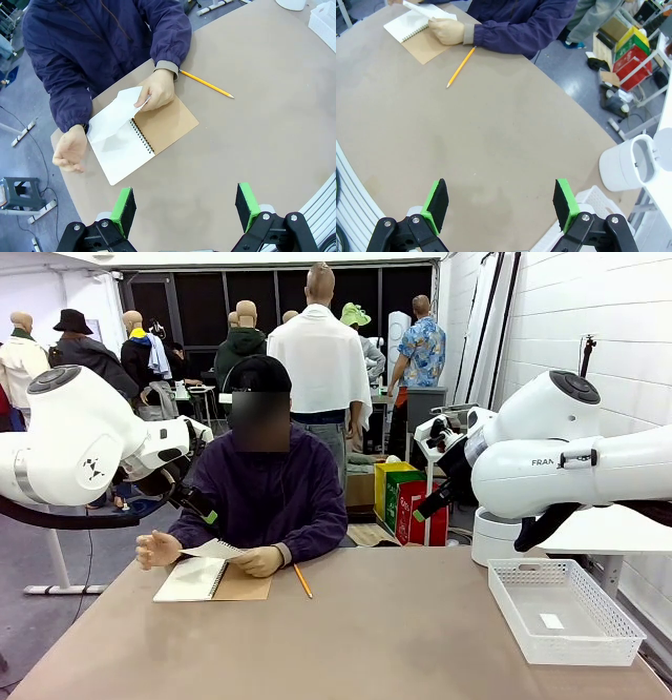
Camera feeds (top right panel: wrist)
If I'm looking through this camera, how far away is the spot at <366, 186>? Roughly is fine. Spell it out. Three hundred sixty millimetres
If I'm looking through this camera, how far away is the spot at <582, 93>? Roughly is fine. Spell it out. One thousand seven hundred thirty-three millimetres
If I'm looking through this camera, how far away is the paper seen at <421, 9>? Roughly is fine. Spell it out. Five hundred twelve millimetres
If I'm looking through this camera, how far away is the spot at <456, 84>? Roughly is fine. Spell it out. Four hundred ninety-eight millimetres
If I'm looking through this camera, how far away is the spot at <405, 120>? Roughly is fine. Spell it out. Four hundred thirty-six millimetres
If I'm looking through this camera, how far away is the spot at <498, 214>? Roughly is fine. Spell it out. Four hundred eight millimetres
Tell me how far into the scene the spot at <364, 60> sits, measured from the camera. Roughly is fine. Spell it out. Four hundred sixty-five millimetres
